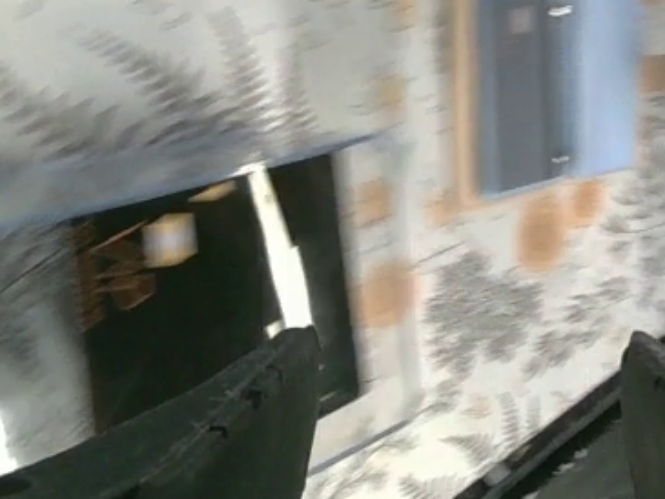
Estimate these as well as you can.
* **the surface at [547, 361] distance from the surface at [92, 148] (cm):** 26.4
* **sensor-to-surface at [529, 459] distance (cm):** 41.3
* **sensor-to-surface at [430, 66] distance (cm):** 32.4
